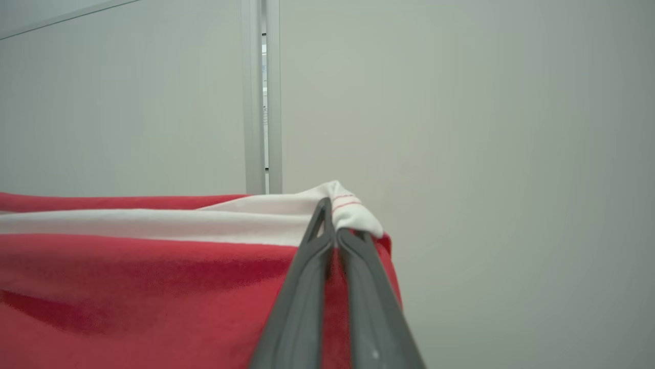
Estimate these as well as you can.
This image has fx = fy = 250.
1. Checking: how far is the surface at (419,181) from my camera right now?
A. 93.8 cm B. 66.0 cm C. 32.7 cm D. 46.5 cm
D.
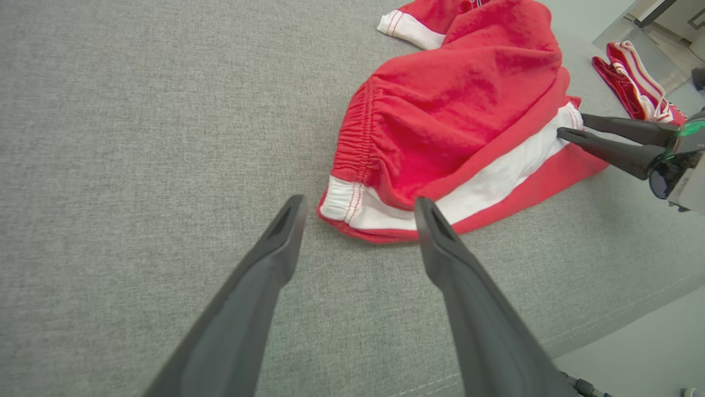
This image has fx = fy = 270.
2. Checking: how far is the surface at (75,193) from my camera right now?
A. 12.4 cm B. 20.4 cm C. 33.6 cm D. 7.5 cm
A.
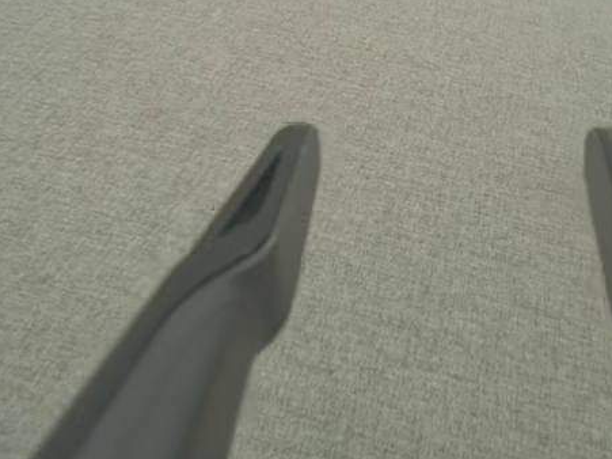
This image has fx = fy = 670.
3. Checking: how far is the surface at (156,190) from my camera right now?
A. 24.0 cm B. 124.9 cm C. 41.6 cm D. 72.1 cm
A.
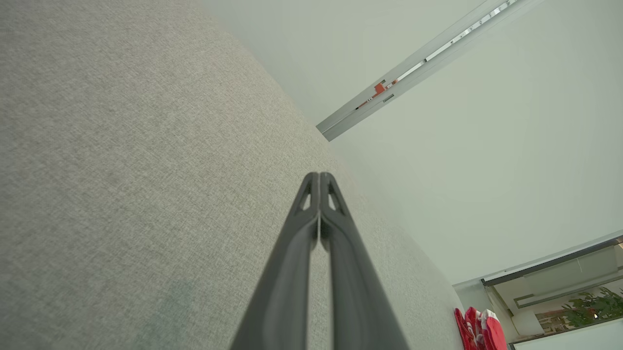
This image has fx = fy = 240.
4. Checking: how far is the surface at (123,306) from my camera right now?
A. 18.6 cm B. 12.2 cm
B.
